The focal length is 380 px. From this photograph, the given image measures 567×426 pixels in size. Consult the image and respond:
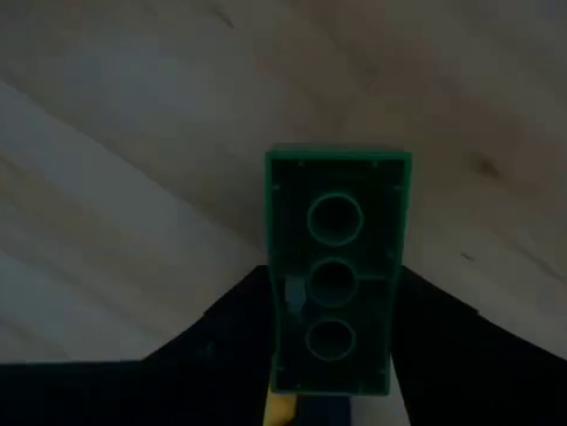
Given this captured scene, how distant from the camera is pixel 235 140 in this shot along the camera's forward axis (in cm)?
12.3

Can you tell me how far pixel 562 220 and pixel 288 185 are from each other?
0.303 ft

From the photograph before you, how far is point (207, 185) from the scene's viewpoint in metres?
0.13

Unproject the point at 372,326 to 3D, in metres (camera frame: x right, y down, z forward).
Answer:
(0.022, 0.028, 0.094)

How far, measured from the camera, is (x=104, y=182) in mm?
134

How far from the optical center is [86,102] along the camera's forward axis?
4.94 inches

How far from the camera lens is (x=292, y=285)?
93mm

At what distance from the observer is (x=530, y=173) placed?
4.50 inches

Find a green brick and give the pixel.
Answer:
(334, 284)

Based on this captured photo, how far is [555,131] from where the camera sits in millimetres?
110

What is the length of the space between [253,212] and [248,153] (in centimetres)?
2.0

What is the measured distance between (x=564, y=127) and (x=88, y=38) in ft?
0.48

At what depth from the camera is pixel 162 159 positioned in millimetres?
128

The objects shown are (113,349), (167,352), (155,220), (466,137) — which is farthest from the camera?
(113,349)

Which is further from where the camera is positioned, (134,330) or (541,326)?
(134,330)

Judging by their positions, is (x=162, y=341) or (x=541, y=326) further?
(x=162, y=341)

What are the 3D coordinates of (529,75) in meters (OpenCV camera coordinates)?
(0.070, -0.039, 0.106)

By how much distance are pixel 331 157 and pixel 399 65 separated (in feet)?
0.15
